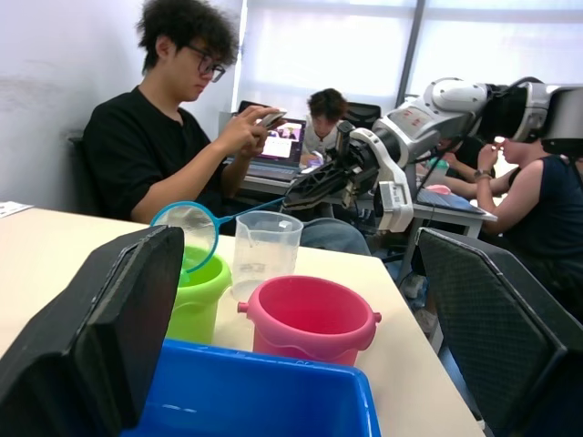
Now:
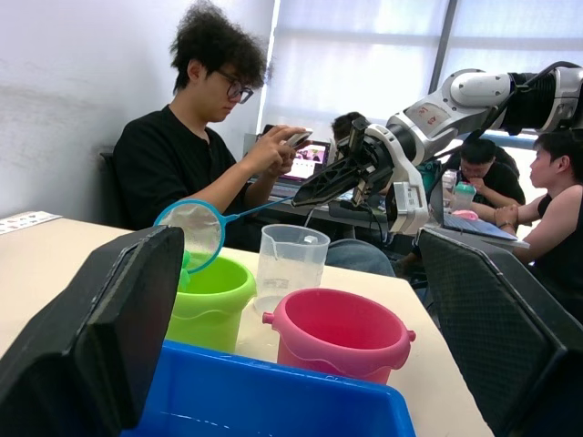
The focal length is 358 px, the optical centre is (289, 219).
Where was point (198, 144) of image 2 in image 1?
[171, 126]
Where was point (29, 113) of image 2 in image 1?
out of view
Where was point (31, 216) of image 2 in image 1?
[1, 207]
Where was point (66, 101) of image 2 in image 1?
[28, 85]
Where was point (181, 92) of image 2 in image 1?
[151, 72]
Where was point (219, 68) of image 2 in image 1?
[188, 43]
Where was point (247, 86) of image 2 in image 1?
[219, 64]
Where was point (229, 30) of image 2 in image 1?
[196, 2]
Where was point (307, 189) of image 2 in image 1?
moved
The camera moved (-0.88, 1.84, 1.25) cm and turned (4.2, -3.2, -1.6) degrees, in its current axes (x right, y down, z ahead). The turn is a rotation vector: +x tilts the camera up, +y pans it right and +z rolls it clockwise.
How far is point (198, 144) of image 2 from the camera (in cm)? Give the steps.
Match in image 1: (171, 126)
Lens distortion: small
With the camera's turn undone = (171, 126) rotated by (-4.2, 3.2, 1.6) degrees = (197, 152)
Disparity in y = 152 − 144 = 8 px, too small to triangulate
Estimated depth ≈ 91.2 cm
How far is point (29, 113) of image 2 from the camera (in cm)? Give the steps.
Match in image 1: out of view, so can't triangulate
Estimated depth ≈ 68.4 cm
